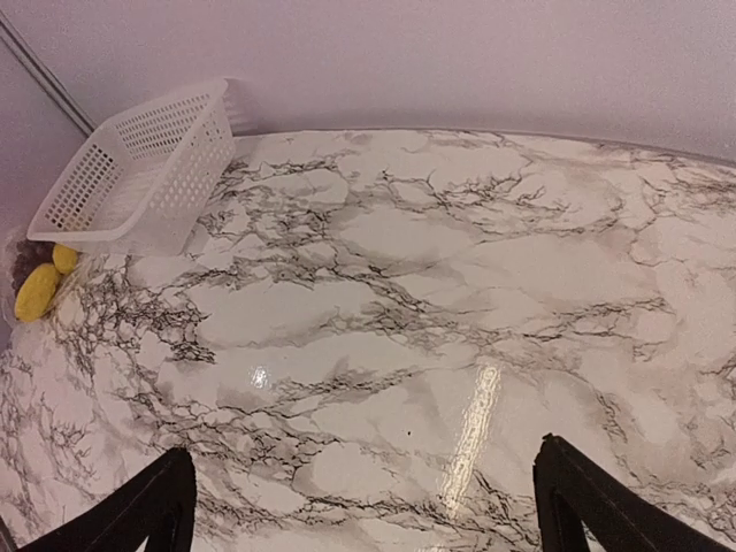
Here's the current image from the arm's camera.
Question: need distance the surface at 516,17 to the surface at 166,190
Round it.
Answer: 0.39 m

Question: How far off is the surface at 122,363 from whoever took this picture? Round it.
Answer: 0.41 m

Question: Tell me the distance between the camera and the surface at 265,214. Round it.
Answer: 0.45 m

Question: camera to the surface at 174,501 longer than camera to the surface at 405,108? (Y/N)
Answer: N

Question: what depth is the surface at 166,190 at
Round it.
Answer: 0.38 m

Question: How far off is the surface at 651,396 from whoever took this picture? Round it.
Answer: 0.22 m

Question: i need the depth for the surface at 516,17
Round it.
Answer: 0.29 m

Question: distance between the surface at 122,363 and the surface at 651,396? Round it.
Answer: 0.53 m

